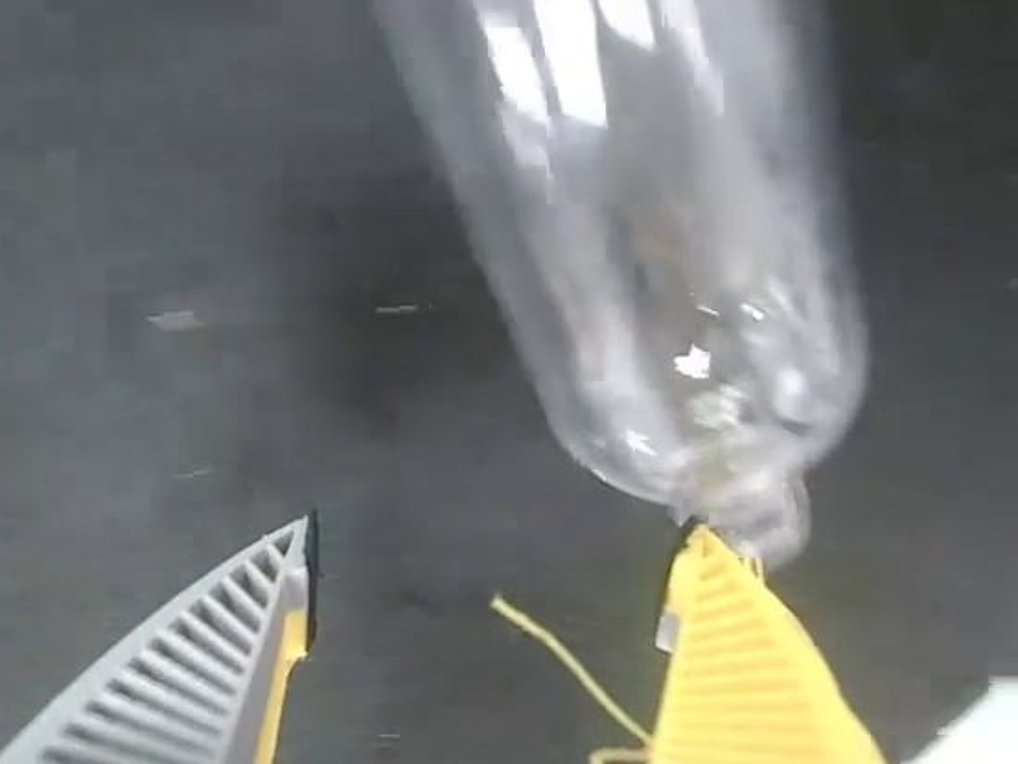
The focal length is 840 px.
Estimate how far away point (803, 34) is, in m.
0.119
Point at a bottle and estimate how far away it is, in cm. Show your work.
Position in the image: (632, 144)
Edges: (496, 292), (844, 245)
Span in pixels = sqrt((844 - 496)^2 + (292 - 245)^2) = 351 px
Actual span ≈ 5.5 cm
Distance from the camera = focal length * actual span / span in pixels = 840 * 5.5 / 351 = 13.2 cm
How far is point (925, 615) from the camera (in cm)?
16.1
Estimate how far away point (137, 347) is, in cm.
14.0
